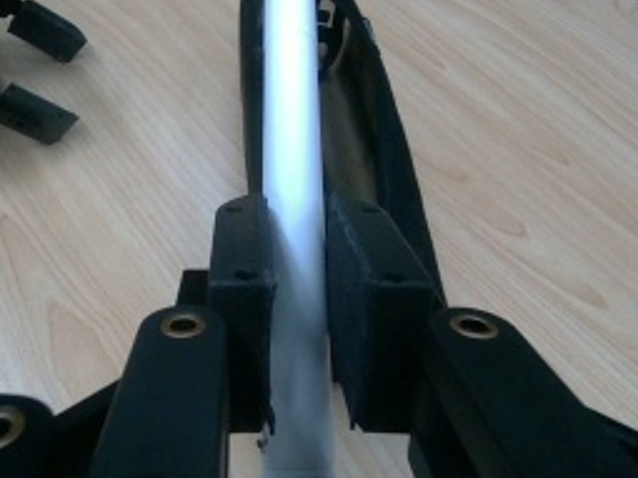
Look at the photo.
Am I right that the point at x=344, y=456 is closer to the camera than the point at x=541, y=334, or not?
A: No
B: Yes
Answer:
B
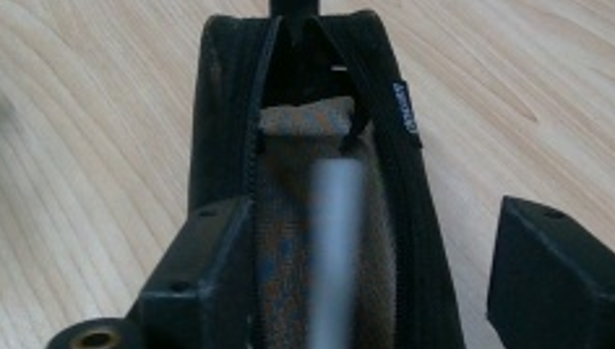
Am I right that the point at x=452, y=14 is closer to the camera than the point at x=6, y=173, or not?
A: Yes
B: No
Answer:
B
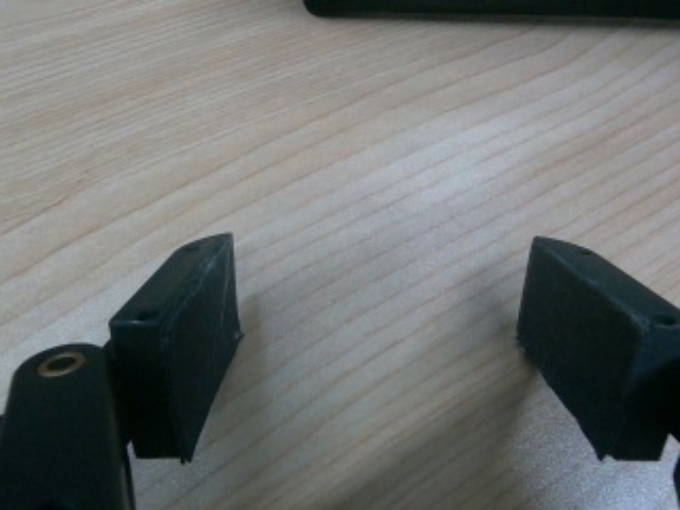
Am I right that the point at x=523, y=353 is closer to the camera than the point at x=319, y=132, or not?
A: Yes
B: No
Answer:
A
